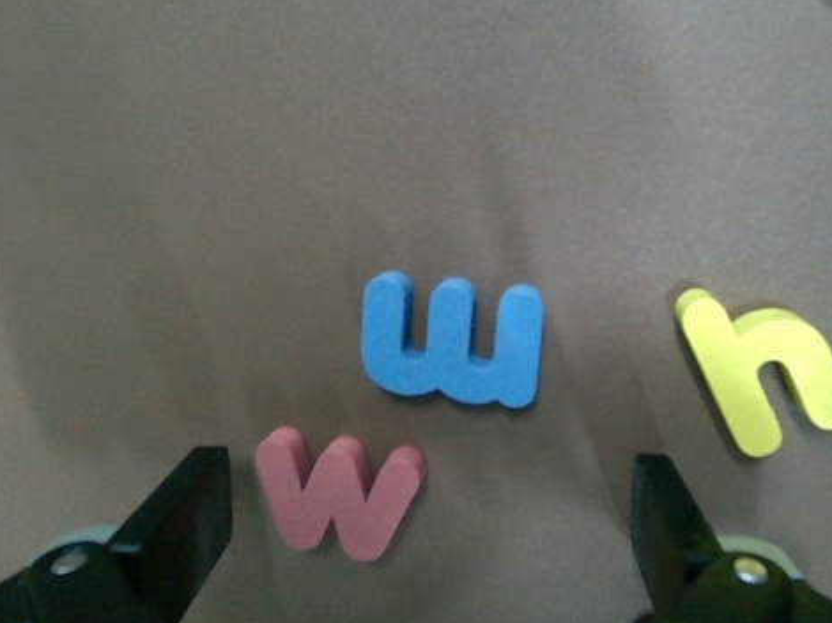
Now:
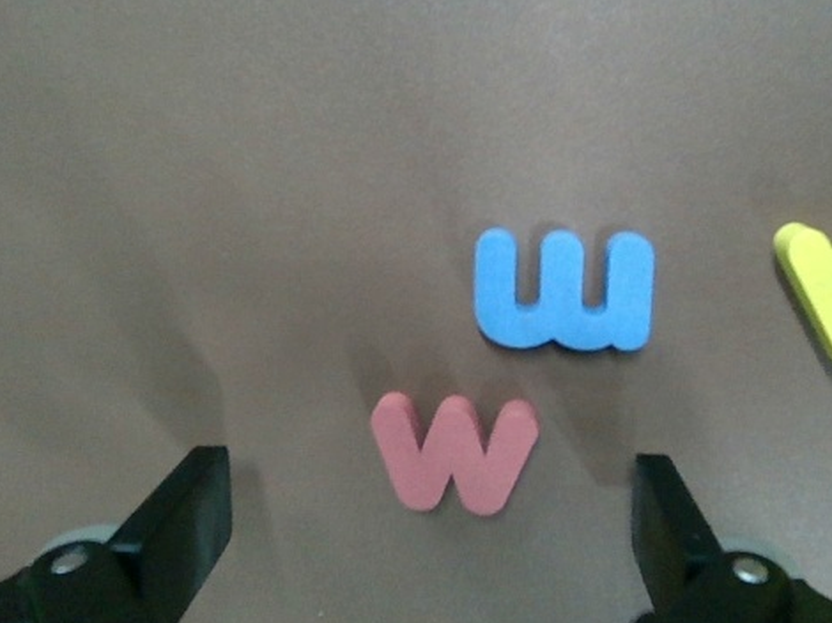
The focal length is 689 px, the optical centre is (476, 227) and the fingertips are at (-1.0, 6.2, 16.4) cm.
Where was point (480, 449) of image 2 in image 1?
[361, 494]
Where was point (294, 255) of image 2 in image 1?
[198, 283]
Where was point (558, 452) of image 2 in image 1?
[443, 503]
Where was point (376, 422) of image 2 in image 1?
[260, 457]
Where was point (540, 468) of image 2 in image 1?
[424, 518]
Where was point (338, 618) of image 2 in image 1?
out of view
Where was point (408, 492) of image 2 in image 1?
[288, 531]
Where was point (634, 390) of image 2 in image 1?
[521, 447]
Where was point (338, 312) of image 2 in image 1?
[236, 343]
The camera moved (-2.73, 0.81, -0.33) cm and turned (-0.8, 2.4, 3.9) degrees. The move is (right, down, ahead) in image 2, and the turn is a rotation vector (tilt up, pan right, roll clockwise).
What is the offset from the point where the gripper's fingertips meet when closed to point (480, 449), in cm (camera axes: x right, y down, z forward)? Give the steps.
In image 1: (361, 494)
Lens distortion: small
Corrected for the turn = (361, 494) rotated by (0.8, -2.4, -3.9) degrees = (350, 493)
Shift in x = 350 - 480 = -130 px
Pixels from centre = 350 - 476 = -126 px
Depth = (focal length * move right - pixels from centre * move ahead) / shift = (689 * (-2.73) - (-126) * (-0.33)) / (-130) = (-1880.97 - 41.58) / (-130) = -1922.55 / (-130) = 14.8 cm
Right of the camera = (x - centre x) * depth / focal length = (480 - 476) * 14.8 / 689 = 0.1 cm
Down from the camera = (y - centre y) * depth / focal length = (449 - 227) * 14.8 / 689 = 4.8 cm
Offset = (right, down, depth) - fingertips = (0.1, 4.8, 14.8) - (-1.0, 6.2, 16.4) = (1.1, -1.4, -1.6) cm
Would closing now pinch that exact spot? maybe
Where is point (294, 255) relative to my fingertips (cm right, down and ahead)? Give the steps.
In image 1: (198, 283)
Lens distortion: small
Corrected for the turn = (198, 283) rotated by (0.8, -2.4, -3.9) degrees = (168, 294)
Shift in x = 168 - 294 = -126 px
Pixels from centre = 168 - 476 = -308 px
Depth = (focal length * move right - pixels from centre * move ahead) / shift = (689 * (-2.73) - (-308) * (-0.33)) / (-126) = (-1880.97 - 101.64) / (-126) = -1982.61 / (-126) = 15.7 cm
Right of the camera = (x - centre x) * depth / focal length = (294 - 476) * 15.7 / 689 = -4.1 cm
Down from the camera = (y - centre y) * depth / focal length = (255 - 227) * 15.7 / 689 = 0.6 cm
Offset = (right, down, depth) - fingertips = (-4.1, 0.6, 15.7) - (-1.0, 6.2, 16.4) = (-3.1, -5.6, -0.7) cm
Would closing now pinch that exact spot? no
